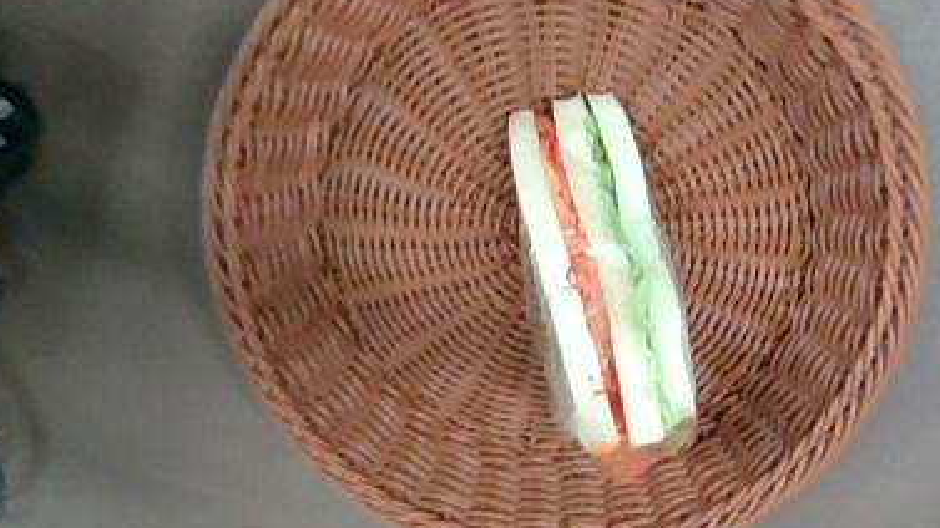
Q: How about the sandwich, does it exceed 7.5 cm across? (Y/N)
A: N
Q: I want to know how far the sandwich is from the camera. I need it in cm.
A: Estimated at 35.3 cm.
